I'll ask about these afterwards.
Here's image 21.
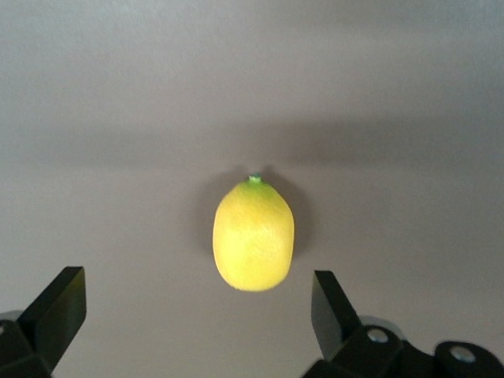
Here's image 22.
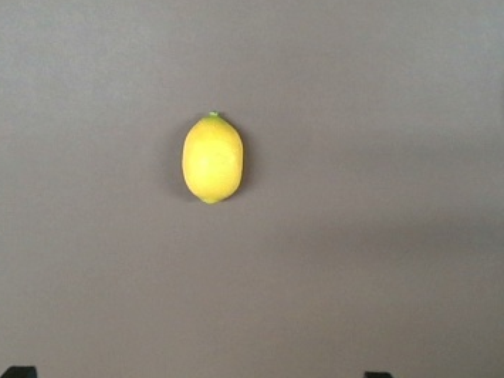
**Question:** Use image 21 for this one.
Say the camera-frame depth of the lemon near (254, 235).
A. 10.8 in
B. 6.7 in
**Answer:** A

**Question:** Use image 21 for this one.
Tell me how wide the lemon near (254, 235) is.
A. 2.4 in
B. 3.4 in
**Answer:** A

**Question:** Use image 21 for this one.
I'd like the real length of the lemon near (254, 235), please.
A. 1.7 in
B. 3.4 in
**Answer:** B

